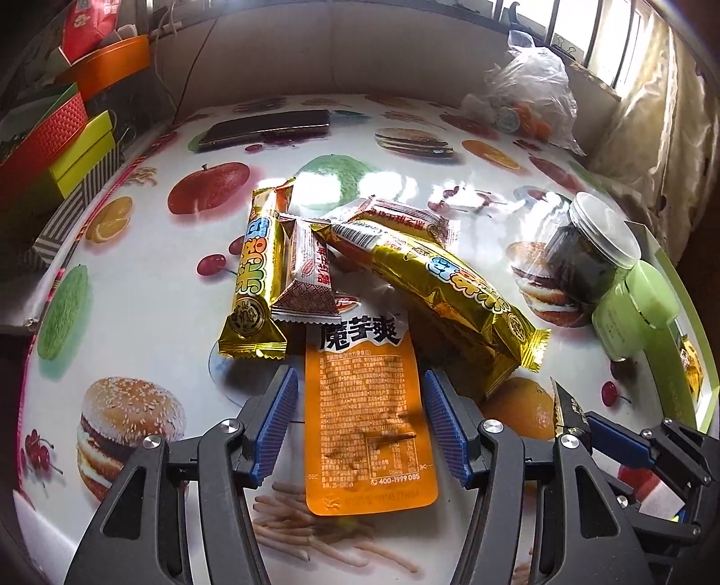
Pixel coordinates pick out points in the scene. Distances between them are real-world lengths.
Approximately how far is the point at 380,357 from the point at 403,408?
0.085 feet

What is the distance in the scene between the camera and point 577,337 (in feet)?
0.483

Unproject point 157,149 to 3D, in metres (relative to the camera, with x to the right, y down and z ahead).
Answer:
(-0.284, -0.216, 0.270)

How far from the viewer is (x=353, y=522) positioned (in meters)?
0.092

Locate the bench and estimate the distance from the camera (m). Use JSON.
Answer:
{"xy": [135, 315], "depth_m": 0.136}

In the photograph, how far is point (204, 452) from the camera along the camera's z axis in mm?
63

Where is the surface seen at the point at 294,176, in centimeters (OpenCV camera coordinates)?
(-5.5, -11.0, 21.9)

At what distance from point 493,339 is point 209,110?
53.8 cm

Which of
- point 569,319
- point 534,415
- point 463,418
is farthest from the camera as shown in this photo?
point 569,319

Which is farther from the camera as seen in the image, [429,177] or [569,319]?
[429,177]

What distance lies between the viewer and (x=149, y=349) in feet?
0.411

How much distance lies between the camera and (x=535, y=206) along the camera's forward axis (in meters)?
0.229

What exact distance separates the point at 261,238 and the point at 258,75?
0.448 m

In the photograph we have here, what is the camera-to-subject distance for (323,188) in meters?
0.210

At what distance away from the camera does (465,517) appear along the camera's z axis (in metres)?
0.093

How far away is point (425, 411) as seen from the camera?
111mm

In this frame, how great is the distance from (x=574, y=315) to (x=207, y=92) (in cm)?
62.0

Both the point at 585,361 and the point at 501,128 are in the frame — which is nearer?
the point at 585,361
